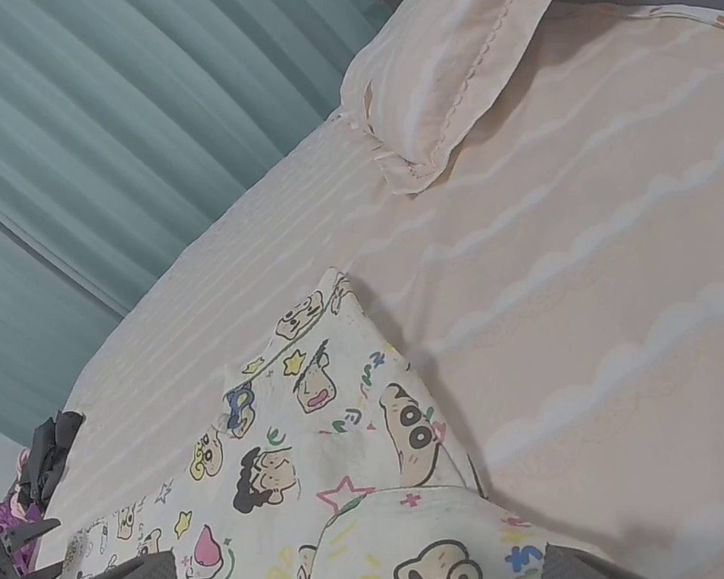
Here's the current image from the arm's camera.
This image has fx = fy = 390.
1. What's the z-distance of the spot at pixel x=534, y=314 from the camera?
7.8in
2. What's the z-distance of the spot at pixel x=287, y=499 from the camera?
8.0in
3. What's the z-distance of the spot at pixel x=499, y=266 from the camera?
9.5in
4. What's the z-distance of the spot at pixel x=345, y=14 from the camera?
51.5in
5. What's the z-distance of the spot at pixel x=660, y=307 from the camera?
6.0in
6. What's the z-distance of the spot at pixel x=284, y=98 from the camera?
55.3in
